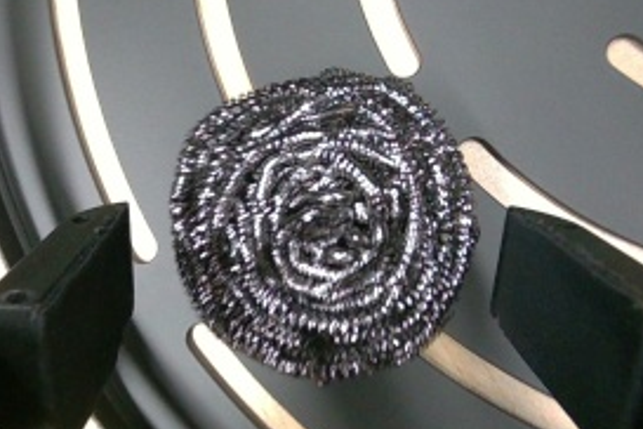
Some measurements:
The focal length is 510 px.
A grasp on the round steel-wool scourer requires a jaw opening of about 55 mm.
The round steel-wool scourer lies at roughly 89 mm from the camera.
